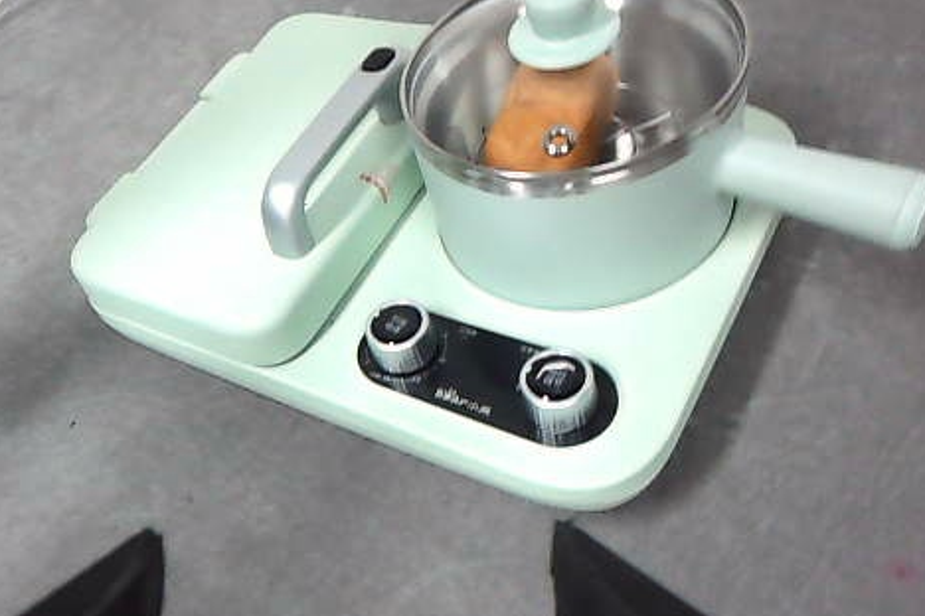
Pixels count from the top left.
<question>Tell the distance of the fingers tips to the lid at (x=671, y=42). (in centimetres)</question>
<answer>39cm.</answer>
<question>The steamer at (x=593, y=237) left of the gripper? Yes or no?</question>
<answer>No.</answer>
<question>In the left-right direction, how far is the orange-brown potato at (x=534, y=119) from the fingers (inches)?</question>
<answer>3in right.</answer>
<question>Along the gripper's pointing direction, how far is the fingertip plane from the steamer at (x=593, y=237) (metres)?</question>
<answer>0.28m.</answer>
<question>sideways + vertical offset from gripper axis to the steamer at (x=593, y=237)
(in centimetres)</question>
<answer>11cm right, 3cm down.</answer>
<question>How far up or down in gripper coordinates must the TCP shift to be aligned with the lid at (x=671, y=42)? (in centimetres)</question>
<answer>5cm up.</answer>
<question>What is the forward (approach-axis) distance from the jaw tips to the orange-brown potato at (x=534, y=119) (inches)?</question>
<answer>13in.</answer>
